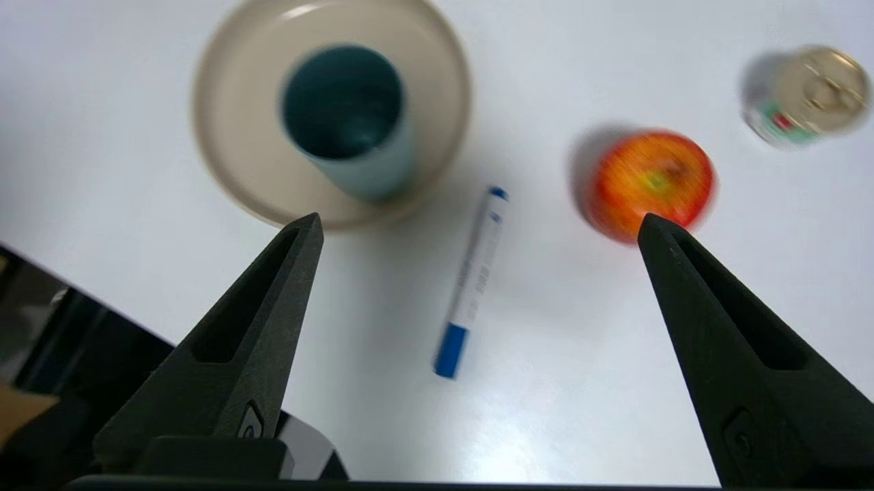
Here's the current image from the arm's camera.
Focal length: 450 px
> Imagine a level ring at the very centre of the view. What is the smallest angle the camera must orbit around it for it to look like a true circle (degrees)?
9
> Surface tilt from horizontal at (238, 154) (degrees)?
7
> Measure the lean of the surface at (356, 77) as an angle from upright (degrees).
3
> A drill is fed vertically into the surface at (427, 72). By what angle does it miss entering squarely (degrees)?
15
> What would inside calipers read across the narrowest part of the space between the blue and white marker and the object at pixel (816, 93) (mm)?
208
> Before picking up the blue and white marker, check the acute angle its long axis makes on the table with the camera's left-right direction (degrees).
73
